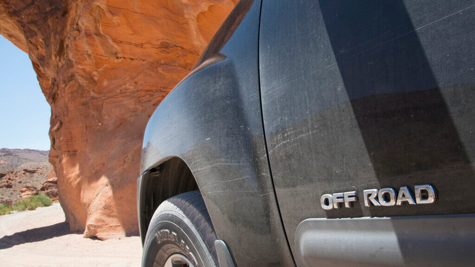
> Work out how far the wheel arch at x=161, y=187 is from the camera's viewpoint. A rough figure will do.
It's about 225 cm away.
